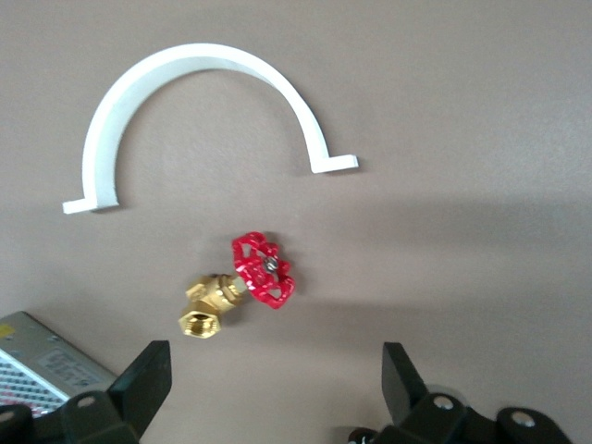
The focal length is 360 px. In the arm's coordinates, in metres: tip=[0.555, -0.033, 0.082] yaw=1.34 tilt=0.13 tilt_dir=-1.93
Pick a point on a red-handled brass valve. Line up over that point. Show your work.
Red-handled brass valve: pixel (243, 286)
Going straight down, the gripper lands at: (301, 304)
Error right in the picture ≈ -0.031 m
Error up in the picture ≈ 0.019 m
Picture right, in the arm's axes = (cos(yaw), sin(yaw)) = (cos(1.34), sin(1.34)) = (0.229, 0.973)
Picture up, in the arm's axes = (-sin(yaw), cos(yaw)) = (-0.973, 0.229)
Move = error right * picture right + error up * picture up = -0.031 * (0.229, 0.973) + 0.019 * (-0.973, 0.229) = (-0.026, -0.026) m
Goal = tip + move = (0.555, -0.033) + (-0.026, -0.026) = (0.529, -0.059) m
Distance to move = sqrt((-0.026)^2 + (-0.026)^2) = 0.037 m
Lined up before the move (within 0.02 m)? 0.037 >= 0.02, so no
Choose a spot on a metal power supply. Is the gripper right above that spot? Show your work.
Metal power supply: pixel (42, 376)
Going straight down, the gripper lands at: (301, 304)
Error right in the picture ≈ -0.177 m
Error up in the picture ≈ -0.046 m
Picture right, in the arm's axes = (cos(yaw), sin(yaw)) = (cos(1.34), sin(1.34)) = (0.229, 0.973)
Picture up, in the arm's axes = (-sin(yaw), cos(yaw)) = (-0.973, 0.229)
Move = error right * picture right + error up * picture up = -0.177 * (0.229, 0.973) + (-0.046) * (-0.973, 0.229) = (0.004, -0.183) m
Goal = tip + move = (0.555, -0.033) + (0.004, -0.183) = (0.559, -0.216) m
Distance to move = sqrt(0.004^2 + (-0.183)^2) = 0.183 m
Lined up (within 0.02 m)? 0.183 >= 0.02, so no
